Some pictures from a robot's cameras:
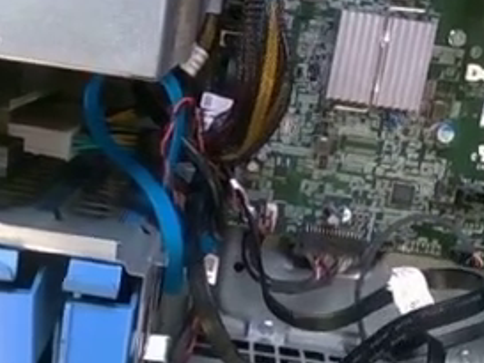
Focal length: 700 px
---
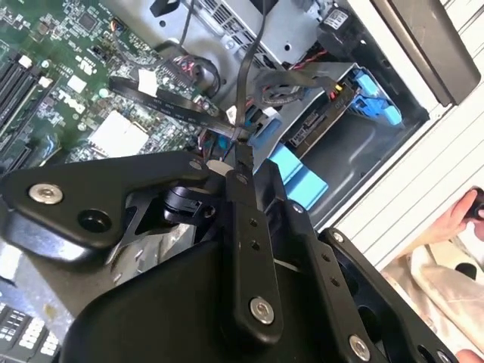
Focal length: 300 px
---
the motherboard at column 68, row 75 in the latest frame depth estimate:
28 centimetres
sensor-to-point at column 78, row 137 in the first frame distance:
26 centimetres
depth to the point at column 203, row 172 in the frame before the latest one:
26 centimetres
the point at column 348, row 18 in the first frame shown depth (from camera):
32 centimetres
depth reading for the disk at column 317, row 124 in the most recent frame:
21 centimetres
